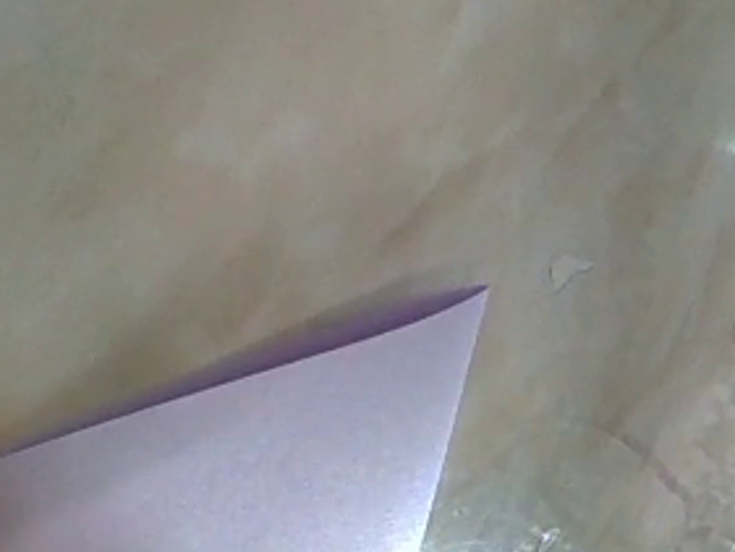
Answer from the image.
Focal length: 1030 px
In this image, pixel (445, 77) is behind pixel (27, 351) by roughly 1.5 inches.
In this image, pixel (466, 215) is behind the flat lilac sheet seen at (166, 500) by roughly 1.2 inches.
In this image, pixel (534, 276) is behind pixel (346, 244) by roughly 1.8 inches.
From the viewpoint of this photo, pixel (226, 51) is 3.6 inches away.
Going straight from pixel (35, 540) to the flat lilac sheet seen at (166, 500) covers 0.7 inches.
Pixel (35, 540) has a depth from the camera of 3.7 inches.
